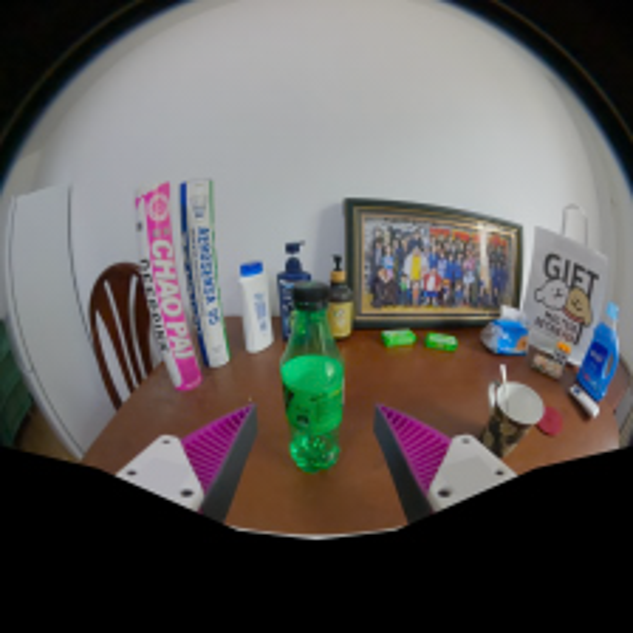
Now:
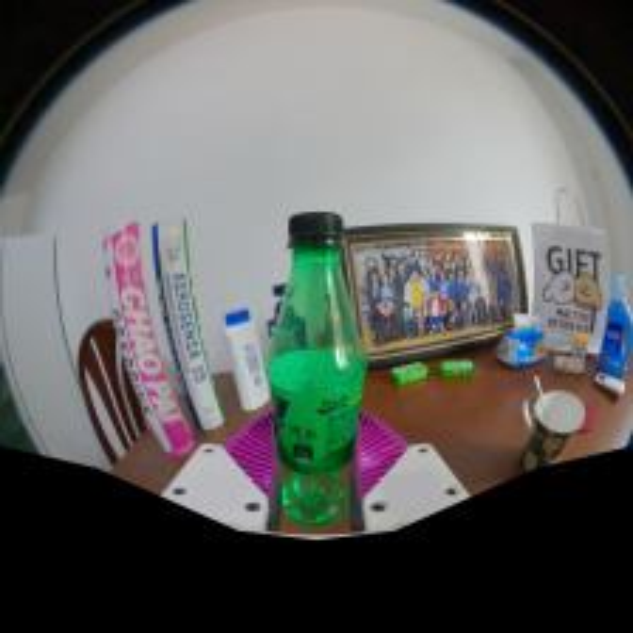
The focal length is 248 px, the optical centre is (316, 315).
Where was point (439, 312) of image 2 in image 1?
[434, 287]
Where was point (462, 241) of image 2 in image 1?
[465, 227]
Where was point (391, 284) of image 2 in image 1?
[393, 254]
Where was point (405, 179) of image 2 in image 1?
[422, 161]
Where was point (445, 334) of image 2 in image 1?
[437, 309]
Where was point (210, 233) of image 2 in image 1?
[230, 188]
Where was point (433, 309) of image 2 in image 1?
[429, 284]
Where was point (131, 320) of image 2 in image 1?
[159, 268]
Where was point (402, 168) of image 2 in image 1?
[420, 150]
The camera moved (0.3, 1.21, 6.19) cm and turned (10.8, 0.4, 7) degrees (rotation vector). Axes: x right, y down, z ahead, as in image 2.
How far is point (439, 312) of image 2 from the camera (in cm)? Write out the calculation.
Match in image 1: (434, 287)
Lens distortion: too large to triangulate
Depth ≈ 59.3 cm
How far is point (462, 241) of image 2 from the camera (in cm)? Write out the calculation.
Match in image 1: (465, 227)
Lens distortion: too large to triangulate
Depth ≈ 59.1 cm
